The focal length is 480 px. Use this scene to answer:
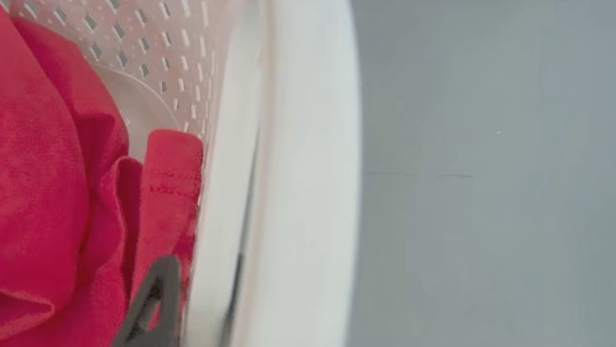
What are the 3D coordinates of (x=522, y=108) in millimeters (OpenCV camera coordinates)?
(96, -29, 254)

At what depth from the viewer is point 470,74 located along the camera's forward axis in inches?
9.82

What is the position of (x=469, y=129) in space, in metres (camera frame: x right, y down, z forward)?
(0.071, -0.019, 0.245)

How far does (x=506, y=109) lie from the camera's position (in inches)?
9.90

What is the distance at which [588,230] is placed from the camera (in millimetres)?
248

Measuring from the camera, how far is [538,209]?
24.7 cm

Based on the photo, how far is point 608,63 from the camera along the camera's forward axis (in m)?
0.27

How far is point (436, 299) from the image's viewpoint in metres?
0.23

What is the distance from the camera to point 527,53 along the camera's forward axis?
0.849ft

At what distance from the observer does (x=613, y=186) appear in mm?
255

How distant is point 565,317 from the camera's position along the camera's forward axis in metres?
0.24
